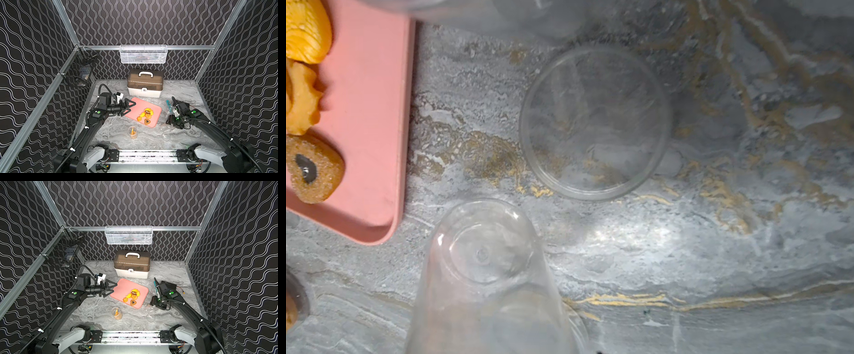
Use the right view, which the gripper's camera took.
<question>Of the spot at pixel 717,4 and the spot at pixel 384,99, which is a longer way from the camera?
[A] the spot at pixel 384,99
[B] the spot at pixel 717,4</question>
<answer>A</answer>
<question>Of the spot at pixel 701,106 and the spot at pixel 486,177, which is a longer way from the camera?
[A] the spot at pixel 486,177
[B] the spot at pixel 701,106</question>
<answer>A</answer>
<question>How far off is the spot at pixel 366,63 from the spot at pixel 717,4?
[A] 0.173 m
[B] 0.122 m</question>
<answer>A</answer>
